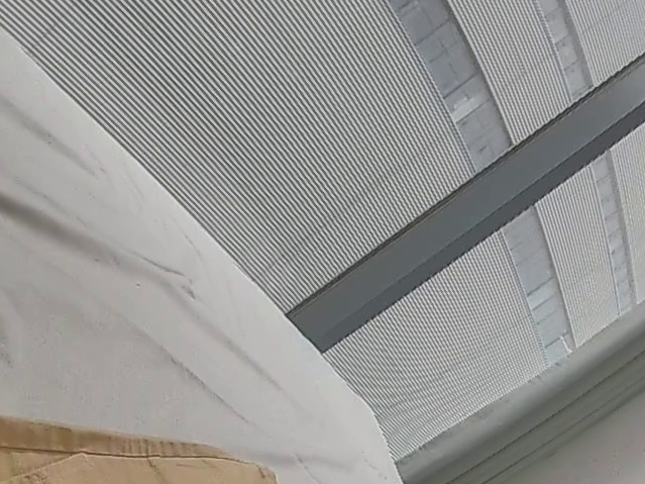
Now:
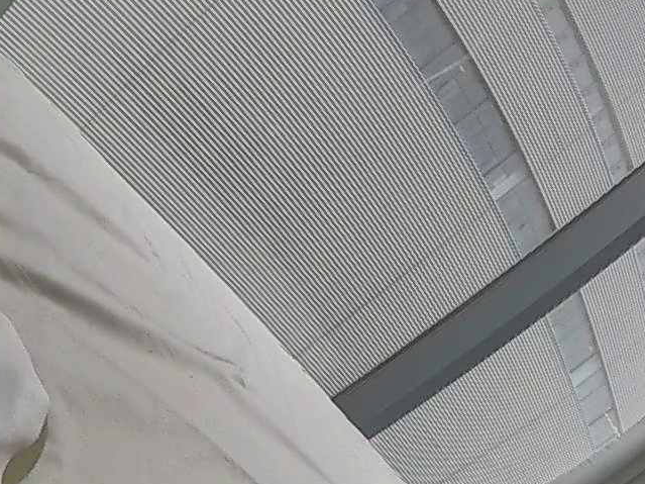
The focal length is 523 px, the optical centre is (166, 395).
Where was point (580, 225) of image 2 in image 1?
[536, 142]
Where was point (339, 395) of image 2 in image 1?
[292, 310]
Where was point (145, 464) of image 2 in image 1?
[93, 363]
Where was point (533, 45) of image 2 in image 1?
out of view
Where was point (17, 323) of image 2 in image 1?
out of view
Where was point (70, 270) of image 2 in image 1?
[15, 183]
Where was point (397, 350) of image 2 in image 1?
[349, 265]
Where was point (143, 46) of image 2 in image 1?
out of view
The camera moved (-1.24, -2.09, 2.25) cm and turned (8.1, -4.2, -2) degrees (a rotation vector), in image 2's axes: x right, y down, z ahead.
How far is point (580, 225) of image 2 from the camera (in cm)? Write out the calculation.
Match in image 1: (536, 142)
Lens distortion: too large to triangulate
Depth by eye ≈ 118.4 cm
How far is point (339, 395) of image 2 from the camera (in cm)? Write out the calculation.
Match in image 1: (292, 310)
Lens distortion: small
Without the rotation = (292, 310) rotated by (-8.1, 4.2, 2) degrees = (333, 389)
Parallax in x = 333 − 339 = -6 px, too small to triangulate
Depth by eye ≈ 152.8 cm
